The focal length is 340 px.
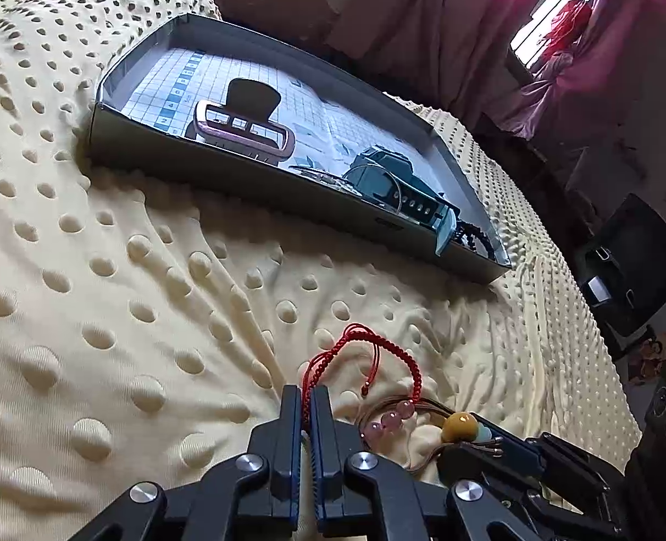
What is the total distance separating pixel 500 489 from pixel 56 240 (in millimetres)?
194

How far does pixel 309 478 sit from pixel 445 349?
132 millimetres

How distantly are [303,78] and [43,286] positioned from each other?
35.2 cm

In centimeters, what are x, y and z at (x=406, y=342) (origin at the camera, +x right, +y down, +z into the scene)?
(3.9, 3.7, 17.2)

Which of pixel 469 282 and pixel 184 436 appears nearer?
pixel 184 436

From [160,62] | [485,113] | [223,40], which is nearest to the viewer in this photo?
[160,62]

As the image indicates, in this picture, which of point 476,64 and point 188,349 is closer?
point 188,349

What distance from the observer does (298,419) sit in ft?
0.310

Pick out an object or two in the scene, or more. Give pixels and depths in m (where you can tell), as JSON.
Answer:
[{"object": "red cord bracelet", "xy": [412, 367]}, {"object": "yellow dotted bedspread", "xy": [33, 284], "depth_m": 0.067}, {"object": "grey tray", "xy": [253, 185], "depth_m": 0.169}, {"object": "black chair", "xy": [632, 257]}]

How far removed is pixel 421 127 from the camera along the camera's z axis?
42.2 cm

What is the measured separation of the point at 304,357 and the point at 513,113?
4.959 ft

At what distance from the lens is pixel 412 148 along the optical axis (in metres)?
0.415

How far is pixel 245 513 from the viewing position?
0.190 ft

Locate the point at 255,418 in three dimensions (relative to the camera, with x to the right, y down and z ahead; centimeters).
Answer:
(-2.4, 4.6, 9.6)

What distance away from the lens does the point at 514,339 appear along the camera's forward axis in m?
0.260

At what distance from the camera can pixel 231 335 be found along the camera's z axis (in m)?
0.115

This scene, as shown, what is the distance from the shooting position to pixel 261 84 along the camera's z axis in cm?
17.9

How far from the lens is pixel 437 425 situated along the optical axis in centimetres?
14.5
